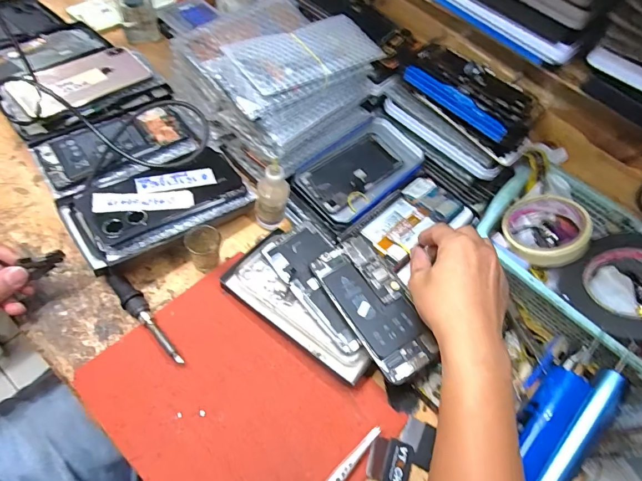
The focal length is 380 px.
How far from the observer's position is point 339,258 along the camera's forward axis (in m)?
0.432

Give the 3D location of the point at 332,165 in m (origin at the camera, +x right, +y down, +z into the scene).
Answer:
(0.014, -0.095, 0.489)

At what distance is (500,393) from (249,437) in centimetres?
21.7

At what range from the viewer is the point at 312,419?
36.5 cm

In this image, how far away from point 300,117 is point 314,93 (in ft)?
0.100

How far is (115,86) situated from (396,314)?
0.442 metres

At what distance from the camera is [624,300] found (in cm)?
44.4

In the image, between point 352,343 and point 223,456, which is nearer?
point 223,456

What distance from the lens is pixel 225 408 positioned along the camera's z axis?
35.8 cm

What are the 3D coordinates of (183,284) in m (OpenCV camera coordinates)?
(-0.150, 0.048, 0.422)

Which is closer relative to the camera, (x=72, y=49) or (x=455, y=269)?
(x=455, y=269)

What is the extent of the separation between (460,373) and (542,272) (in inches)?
8.97

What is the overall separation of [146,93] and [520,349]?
568 millimetres

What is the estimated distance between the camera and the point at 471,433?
270mm

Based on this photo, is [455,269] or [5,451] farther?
[5,451]

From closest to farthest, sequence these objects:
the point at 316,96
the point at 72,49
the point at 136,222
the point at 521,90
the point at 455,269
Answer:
the point at 455,269 → the point at 136,222 → the point at 316,96 → the point at 521,90 → the point at 72,49

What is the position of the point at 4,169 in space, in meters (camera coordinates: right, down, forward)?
(-0.372, -0.083, 0.451)

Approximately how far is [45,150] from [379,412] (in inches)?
18.50

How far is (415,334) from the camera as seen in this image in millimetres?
388

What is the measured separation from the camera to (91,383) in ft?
1.145

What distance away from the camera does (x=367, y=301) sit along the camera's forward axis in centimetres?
40.6

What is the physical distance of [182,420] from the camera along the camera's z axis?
0.346 meters

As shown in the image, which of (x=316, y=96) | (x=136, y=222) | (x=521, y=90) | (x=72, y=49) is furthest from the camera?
(x=72, y=49)
